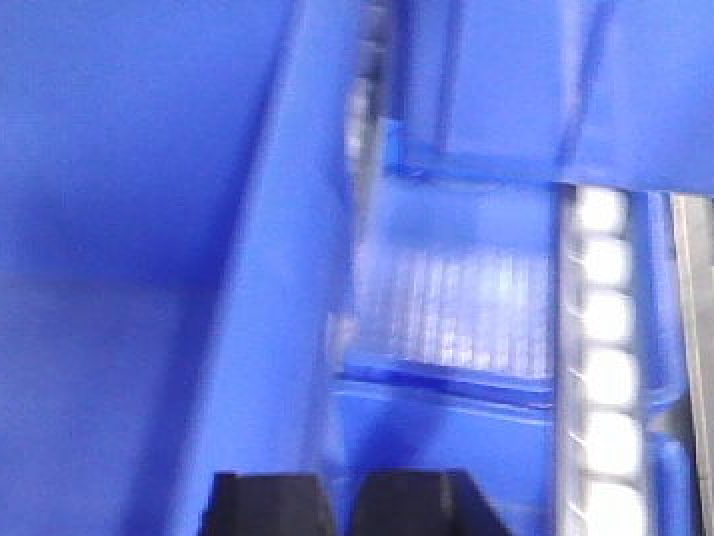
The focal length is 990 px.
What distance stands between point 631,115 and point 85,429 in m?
0.305

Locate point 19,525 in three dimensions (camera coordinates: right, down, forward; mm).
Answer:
(-129, 98, 374)

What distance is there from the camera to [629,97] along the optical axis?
495mm

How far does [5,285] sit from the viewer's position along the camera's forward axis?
0.447m

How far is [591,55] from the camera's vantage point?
47.7 cm

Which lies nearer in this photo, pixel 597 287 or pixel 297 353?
pixel 297 353

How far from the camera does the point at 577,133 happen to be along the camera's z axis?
0.516 meters

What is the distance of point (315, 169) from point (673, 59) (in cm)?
26.7

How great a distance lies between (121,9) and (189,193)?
0.283 feet

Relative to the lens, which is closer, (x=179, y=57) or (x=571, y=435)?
(x=179, y=57)

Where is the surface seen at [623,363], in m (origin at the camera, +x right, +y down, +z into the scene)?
(0.128, 0.046, 0.481)

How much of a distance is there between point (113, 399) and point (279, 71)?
0.155 meters

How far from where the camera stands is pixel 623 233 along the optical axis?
21.17 inches

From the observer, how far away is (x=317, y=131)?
0.918ft

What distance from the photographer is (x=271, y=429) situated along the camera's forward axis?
0.787ft

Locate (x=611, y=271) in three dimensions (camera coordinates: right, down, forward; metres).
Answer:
(0.132, 0.002, 0.518)

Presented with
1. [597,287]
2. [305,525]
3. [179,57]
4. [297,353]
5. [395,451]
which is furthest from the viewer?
[395,451]

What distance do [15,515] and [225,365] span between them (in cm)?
19.6

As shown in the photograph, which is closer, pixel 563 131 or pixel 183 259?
pixel 183 259

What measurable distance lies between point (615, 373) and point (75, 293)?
0.257 m

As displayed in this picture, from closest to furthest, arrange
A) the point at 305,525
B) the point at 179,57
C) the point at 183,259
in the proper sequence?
the point at 305,525
the point at 179,57
the point at 183,259

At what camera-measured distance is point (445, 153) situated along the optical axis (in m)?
0.539

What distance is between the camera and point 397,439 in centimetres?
91.4
